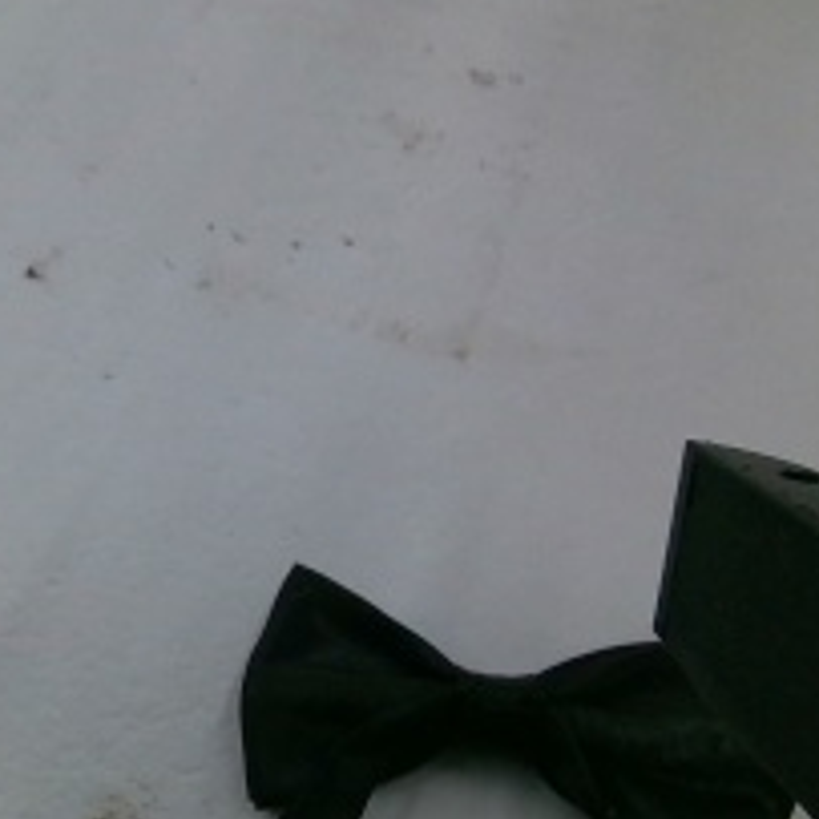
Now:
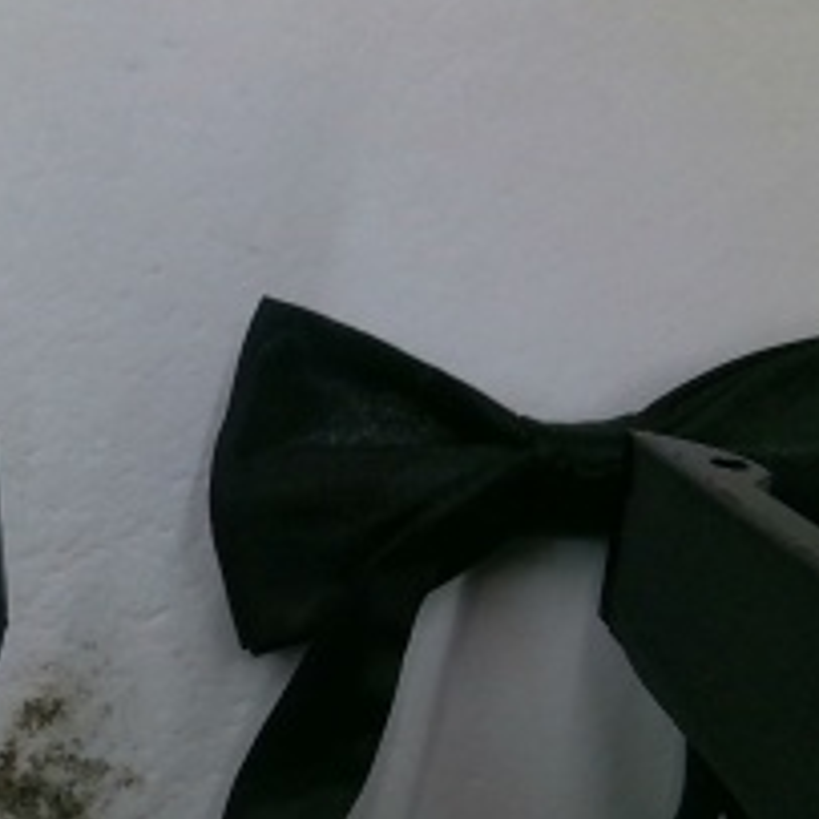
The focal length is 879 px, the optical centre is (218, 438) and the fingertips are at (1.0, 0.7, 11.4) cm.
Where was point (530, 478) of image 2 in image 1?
[452, 704]
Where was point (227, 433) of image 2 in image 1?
[259, 649]
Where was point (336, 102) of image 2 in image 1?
[365, 443]
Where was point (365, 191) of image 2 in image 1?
[375, 503]
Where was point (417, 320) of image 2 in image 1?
[398, 593]
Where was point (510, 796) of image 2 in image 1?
out of view
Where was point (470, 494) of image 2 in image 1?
[410, 708]
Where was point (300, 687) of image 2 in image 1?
out of view
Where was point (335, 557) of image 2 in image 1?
[323, 747]
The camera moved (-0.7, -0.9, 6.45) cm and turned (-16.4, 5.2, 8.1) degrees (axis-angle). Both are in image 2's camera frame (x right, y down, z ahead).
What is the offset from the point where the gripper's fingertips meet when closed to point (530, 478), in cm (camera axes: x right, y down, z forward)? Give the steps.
Match in image 1: (452, 704)
Lens distortion: small
With the camera's turn undone = (452, 704) rotated by (16.4, -5.2, -8.1) degrees = (377, 415)
Shift in x = 377 - 530 = -153 px
Pixels from centre = 377 - 218 = 159 px
Depth = (focal length · move right - pixels from centre · move ahead) / shift = (879 · (-0.7) - 159 · 6.45) / (-153) = (-615.3 - 1025.55) / (-153) = -1640.85 / (-153) = 10.7 cm
Right of the camera = (x - centre x) · depth / focal length = (530 - 218) · 10.7 / 879 = 3.8 cm
Down from the camera = (y - centre y) · depth / focal length = (478 - 438) · 10.7 / 879 = 0.5 cm
Offset = (right, down, depth) - fingertips = (3.8, 0.5, 10.7) - (1.0, 0.7, 11.4) = (2.8, -0.2, -0.7) cm
Is that point where the fingertips would close? maybe
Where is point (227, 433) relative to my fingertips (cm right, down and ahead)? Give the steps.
Match in image 1: (259, 649)
Lens distortion: small
With the camera's turn undone = (259, 649) rotated by (16.4, -5.2, -8.1) degrees = (190, 392)
Shift in y = 392 - 433 = -41 px
Pixels from centre = 392 - 438 = -46 px
Depth = (focal length · move down - pixels from centre · move ahead) / shift = (879 · (-0.9) - (-46) · 6.45) / (-41) = (-791.1 - (-296.7)) / (-41) = -494.4 / (-41) = 12.1 cm
Right of the camera = (x - centre x) · depth / focal length = (227 - 218) · 12.1 / 879 = 0.1 cm
Down from the camera = (y - centre y) · depth / focal length = (433 - 438) · 12.1 / 879 = -0.1 cm
Offset = (right, down, depth) - fingertips = (0.1, -0.1, 12.1) - (1.0, 0.7, 11.4) = (-0.9, -0.8, 0.7) cm
Is that point where the fingertips would close? maybe
